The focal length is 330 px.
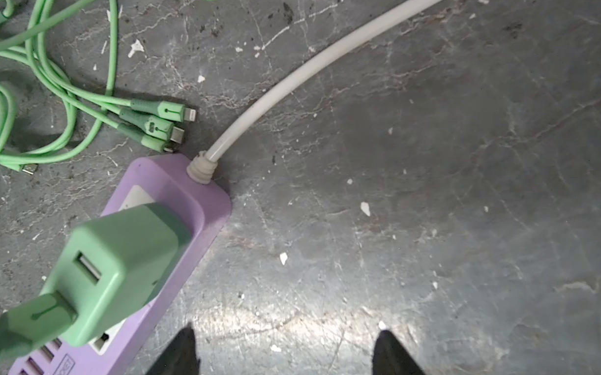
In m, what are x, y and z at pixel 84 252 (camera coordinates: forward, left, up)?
(0.115, 0.076, -0.021)

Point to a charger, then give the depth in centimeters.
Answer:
(120, 274), 11.4 centimeters

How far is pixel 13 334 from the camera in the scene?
10.0 centimetres

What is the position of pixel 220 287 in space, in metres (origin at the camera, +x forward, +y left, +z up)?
(0.193, 0.046, -0.052)

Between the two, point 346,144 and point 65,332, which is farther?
point 346,144

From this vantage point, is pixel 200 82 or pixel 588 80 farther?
pixel 200 82

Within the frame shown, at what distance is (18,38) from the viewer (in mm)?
179

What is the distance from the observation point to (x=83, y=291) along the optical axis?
0.385 feet

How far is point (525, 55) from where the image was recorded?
14.7 cm

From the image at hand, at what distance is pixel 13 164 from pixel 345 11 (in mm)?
217

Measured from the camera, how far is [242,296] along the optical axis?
190 mm

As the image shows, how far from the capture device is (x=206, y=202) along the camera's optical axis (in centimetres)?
16.2

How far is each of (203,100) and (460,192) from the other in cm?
14.0

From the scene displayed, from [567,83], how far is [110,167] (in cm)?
24.1

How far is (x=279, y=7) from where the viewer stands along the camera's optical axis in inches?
6.51

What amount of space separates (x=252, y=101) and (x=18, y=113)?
16.5 cm

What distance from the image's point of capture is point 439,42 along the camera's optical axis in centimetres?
15.3

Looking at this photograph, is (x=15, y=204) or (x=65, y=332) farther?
(x=15, y=204)
